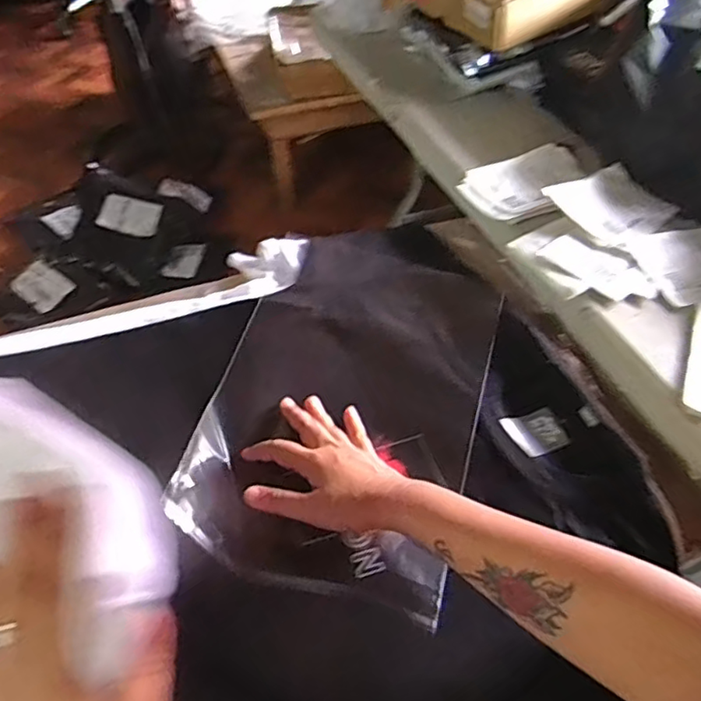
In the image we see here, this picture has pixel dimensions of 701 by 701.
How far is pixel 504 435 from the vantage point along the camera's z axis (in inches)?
22.81

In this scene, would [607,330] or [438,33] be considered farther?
[438,33]

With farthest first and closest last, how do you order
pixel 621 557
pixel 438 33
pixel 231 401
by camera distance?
1. pixel 438 33
2. pixel 231 401
3. pixel 621 557

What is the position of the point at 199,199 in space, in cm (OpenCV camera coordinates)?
(-50.3, -50.5, 202.4)

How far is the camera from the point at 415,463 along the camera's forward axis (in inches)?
22.26

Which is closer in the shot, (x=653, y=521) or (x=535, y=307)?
(x=653, y=521)

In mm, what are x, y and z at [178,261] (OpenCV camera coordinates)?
(-542, -281, 1913)

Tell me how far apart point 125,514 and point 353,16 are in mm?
1097

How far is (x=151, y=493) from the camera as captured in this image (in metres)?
0.301

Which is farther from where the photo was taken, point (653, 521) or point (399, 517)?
point (653, 521)

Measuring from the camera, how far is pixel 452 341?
0.666 m

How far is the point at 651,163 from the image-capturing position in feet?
2.700

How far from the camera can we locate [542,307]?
709mm

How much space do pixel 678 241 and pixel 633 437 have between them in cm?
24.0

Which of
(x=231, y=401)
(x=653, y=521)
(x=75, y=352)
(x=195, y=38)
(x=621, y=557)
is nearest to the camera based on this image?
(x=621, y=557)

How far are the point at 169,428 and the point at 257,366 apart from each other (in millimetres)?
156

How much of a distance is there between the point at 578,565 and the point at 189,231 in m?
1.753

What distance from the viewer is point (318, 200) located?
6.570ft

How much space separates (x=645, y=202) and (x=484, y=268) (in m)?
0.220

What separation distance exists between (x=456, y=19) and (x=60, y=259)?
1357 mm

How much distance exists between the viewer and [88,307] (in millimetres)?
1696

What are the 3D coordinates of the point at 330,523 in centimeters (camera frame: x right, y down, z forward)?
(-1.5, 13.4, 47.1)

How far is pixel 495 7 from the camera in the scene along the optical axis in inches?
35.50
